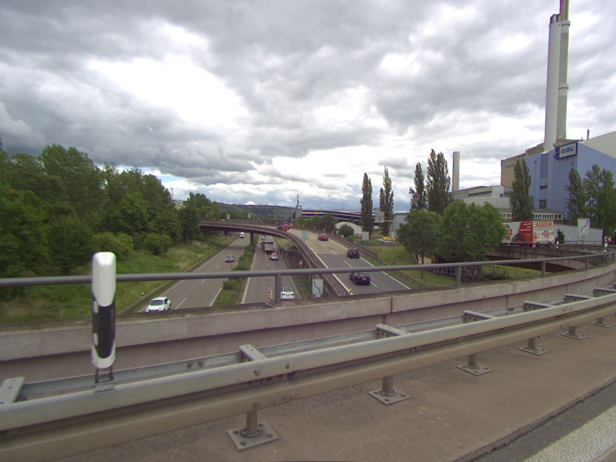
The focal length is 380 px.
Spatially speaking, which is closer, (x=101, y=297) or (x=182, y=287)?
(x=101, y=297)

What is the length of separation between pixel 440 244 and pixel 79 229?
152 feet

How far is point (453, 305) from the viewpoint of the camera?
5.58 m

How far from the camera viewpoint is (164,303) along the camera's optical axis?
40334 millimetres

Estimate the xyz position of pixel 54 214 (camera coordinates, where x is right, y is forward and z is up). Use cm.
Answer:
(-3831, 5838, 239)

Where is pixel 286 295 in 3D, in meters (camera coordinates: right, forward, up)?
(-2.57, 46.47, -7.62)

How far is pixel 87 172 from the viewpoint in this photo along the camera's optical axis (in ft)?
251

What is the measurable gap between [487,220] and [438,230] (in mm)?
5011

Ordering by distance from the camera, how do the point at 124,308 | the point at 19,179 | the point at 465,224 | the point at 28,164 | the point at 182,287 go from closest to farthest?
the point at 124,308
the point at 465,224
the point at 182,287
the point at 19,179
the point at 28,164

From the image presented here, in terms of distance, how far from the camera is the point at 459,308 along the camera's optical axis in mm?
5652

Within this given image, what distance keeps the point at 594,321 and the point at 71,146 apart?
90307mm

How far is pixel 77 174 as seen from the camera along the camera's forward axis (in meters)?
74.9

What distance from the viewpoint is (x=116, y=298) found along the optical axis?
4250cm

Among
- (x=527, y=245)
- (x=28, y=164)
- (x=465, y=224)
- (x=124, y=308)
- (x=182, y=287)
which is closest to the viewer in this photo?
(x=527, y=245)

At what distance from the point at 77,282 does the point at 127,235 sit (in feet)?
91.8

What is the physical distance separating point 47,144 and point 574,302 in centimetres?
8740

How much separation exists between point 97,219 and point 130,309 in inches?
1791

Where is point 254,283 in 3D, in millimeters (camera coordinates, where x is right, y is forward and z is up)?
(-7976, 57431, -7588)

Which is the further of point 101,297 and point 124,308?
point 101,297

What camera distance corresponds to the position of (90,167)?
77019 millimetres

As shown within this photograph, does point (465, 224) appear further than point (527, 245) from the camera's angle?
Yes

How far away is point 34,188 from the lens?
6385cm

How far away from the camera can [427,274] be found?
182 ft
